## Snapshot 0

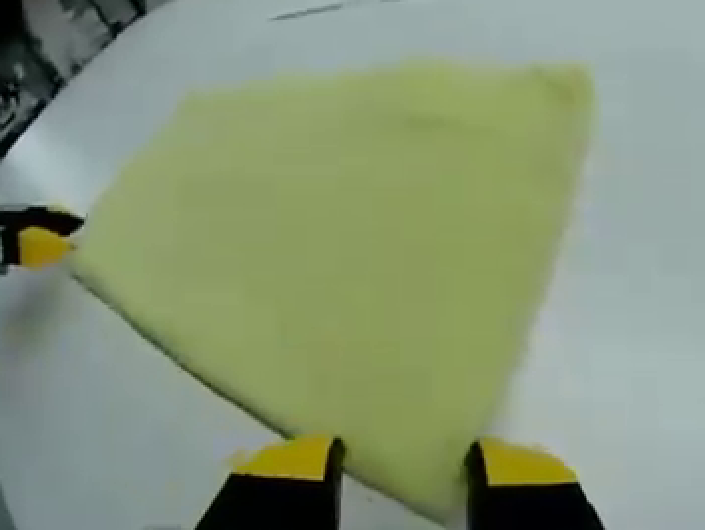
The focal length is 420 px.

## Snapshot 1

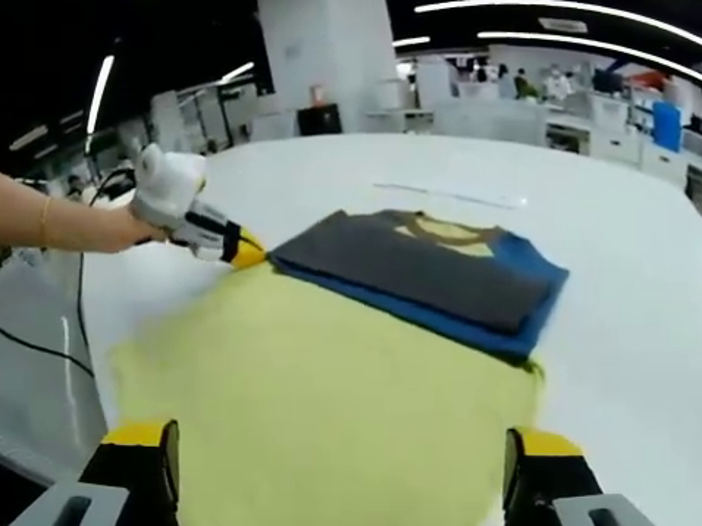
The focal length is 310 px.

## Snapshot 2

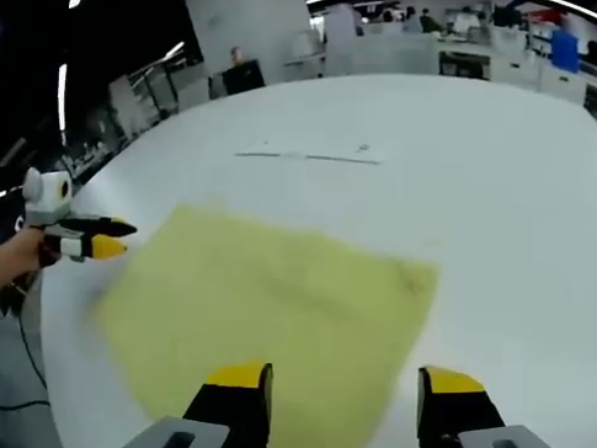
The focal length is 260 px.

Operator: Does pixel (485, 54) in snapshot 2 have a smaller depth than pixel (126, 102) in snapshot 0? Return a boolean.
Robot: false
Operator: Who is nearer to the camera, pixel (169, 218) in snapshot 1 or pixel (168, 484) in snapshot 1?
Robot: pixel (168, 484) in snapshot 1
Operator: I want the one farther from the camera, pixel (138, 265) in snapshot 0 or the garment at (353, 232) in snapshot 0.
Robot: pixel (138, 265) in snapshot 0
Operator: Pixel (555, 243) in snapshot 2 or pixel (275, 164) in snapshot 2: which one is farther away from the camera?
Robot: pixel (275, 164) in snapshot 2
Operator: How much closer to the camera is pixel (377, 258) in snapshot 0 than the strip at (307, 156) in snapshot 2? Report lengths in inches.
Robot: 8.1
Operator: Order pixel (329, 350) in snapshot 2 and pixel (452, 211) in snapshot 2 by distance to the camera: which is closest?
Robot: pixel (329, 350) in snapshot 2
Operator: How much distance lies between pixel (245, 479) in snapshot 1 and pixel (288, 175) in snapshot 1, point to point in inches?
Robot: 29.0
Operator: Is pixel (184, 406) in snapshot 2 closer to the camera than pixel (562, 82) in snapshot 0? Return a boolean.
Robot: true
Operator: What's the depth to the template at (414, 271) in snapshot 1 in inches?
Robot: 12.9
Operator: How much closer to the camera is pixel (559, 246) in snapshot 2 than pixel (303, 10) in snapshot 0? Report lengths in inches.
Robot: 11.5
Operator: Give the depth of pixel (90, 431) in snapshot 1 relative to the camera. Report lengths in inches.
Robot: 7.0
